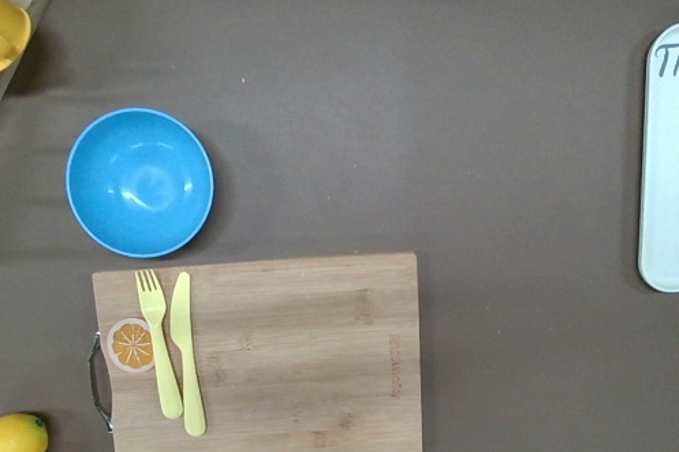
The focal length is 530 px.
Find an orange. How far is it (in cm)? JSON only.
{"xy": [129, 339], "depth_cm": 54.1}
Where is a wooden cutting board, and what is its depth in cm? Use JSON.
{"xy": [308, 342], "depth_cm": 54.6}
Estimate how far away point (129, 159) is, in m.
0.514
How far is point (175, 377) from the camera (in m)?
0.547
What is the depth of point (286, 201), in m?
0.539
